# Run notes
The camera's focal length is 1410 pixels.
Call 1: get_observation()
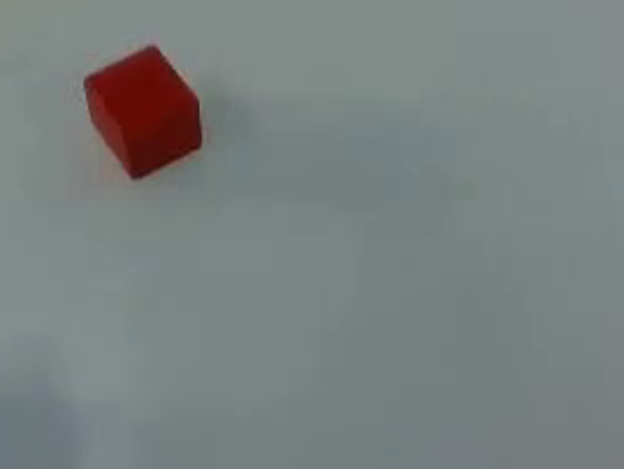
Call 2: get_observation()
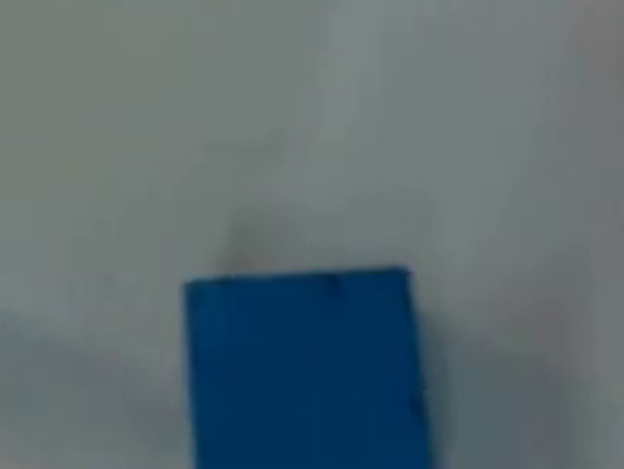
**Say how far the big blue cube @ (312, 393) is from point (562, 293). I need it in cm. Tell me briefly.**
Approximately 8 cm.

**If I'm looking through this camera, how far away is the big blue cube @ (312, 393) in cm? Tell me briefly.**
That's 30 cm.

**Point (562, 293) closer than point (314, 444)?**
No

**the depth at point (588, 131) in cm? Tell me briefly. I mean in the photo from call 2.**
Around 36 cm.

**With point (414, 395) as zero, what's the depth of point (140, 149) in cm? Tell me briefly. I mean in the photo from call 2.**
Around 7 cm deeper.

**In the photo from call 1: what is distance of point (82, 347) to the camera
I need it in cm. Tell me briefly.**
About 45 cm.

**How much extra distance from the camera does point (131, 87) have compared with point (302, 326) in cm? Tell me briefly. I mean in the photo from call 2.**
About 7 cm further away.

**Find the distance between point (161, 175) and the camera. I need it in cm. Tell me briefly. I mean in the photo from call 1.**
Maybe 49 cm.

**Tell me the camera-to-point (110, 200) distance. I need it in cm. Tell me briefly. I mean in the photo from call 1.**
About 48 cm from the camera.

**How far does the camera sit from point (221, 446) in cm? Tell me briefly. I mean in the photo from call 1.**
That's 43 cm.

